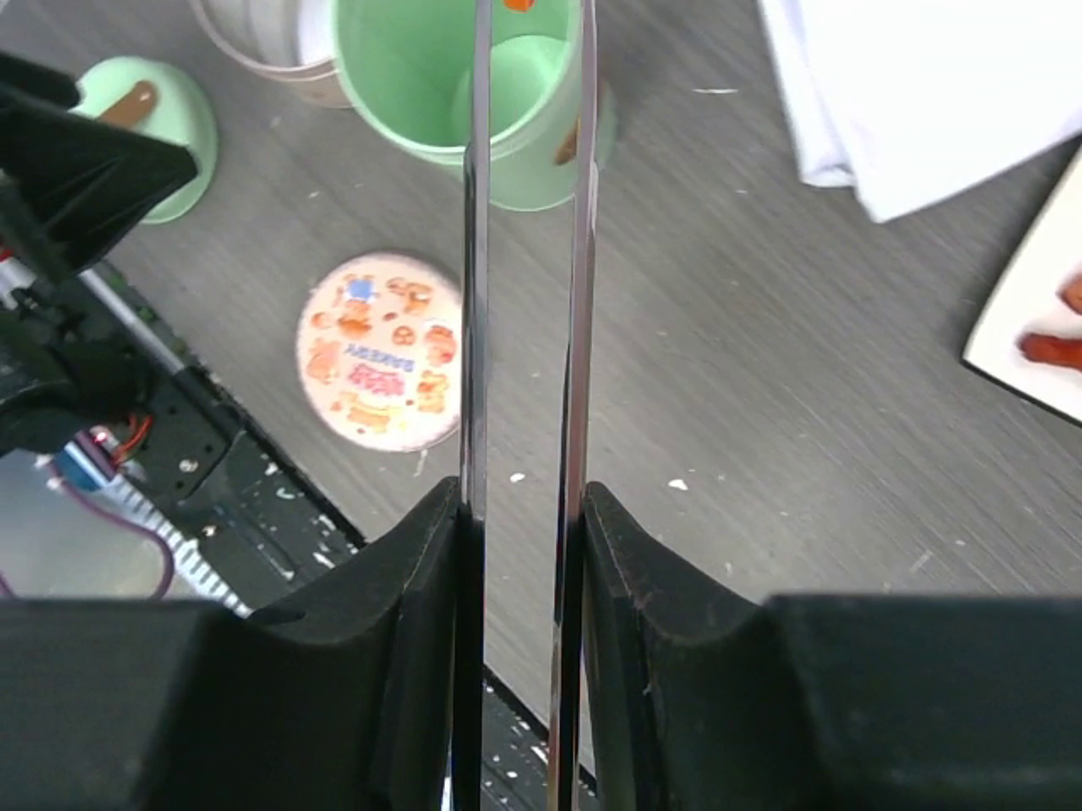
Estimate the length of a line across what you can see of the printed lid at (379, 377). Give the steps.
True span ~ 13.0 cm
Endpoints: (379, 254), (379, 448)
Apparent span = 448 - 254 = 194 px
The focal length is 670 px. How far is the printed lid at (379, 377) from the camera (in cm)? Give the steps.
Distance = focal length * true span / apparent span = 670 * 13.0 / 194 = 44.9 cm
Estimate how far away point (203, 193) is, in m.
0.47
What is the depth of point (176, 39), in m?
0.46
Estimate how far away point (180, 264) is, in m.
0.48
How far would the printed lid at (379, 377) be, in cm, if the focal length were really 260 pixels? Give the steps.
Distance = focal length * true span / apparent span = 260 * 13.0 / 194 = 17.4 cm
